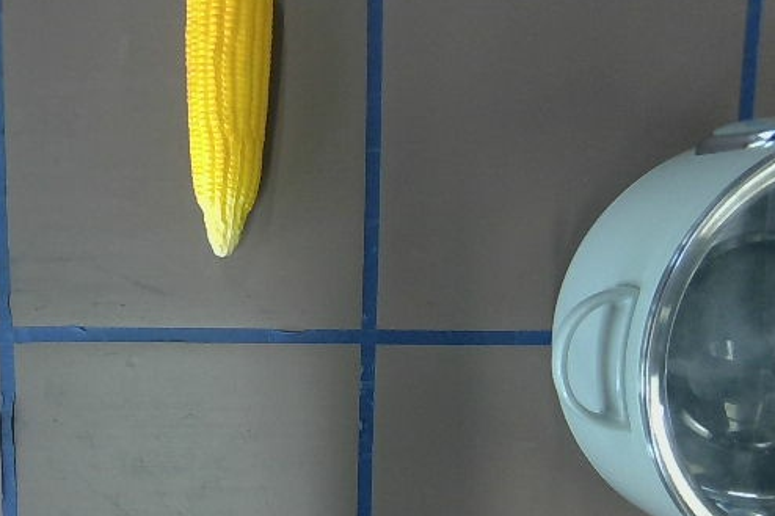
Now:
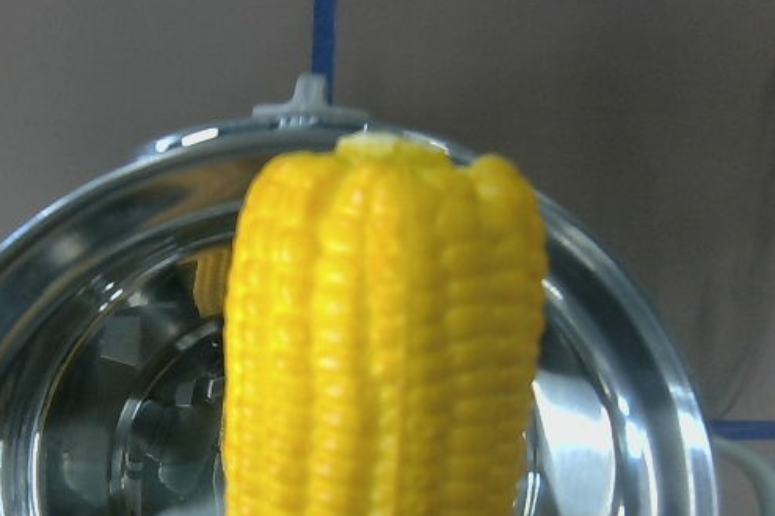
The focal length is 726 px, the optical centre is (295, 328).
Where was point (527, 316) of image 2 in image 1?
moved
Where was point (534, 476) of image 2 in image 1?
out of view
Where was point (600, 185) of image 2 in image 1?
out of view
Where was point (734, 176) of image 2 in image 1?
out of view
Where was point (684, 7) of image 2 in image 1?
out of view
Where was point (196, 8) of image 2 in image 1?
[662, 35]
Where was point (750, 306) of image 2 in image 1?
out of view
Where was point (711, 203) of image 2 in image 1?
out of view
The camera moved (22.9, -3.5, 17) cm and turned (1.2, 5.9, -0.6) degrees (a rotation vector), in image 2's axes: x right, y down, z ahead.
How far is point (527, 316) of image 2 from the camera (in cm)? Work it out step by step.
In image 1: it moved, so can't triangulate
Depth by eye ≈ 10.4 cm
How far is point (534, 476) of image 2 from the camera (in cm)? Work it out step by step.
In image 1: out of view, so can't triangulate
Depth by eye ≈ 20.6 cm
